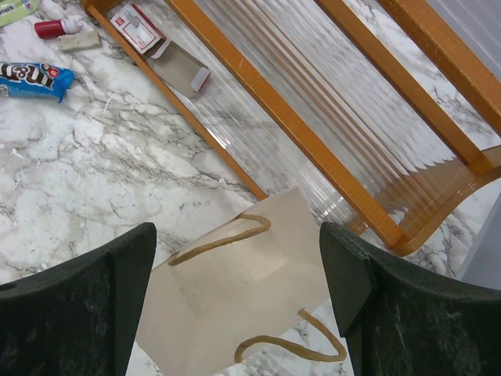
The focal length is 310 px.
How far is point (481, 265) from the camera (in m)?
0.477
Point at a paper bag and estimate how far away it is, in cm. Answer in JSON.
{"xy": [233, 289], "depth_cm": 41.9}
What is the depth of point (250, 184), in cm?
42.2
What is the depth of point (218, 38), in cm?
29.5
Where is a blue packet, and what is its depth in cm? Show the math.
Pixel: (21, 78)
Edges: (34, 96), (38, 63)
Apparent size = sqrt((38 - 34)^2 + (96 - 63)^2) = 33 px
True size ≈ 4.2 cm
Distance = focal length * true size / apparent size = 310 * 4.2 / 33 = 39.5 cm
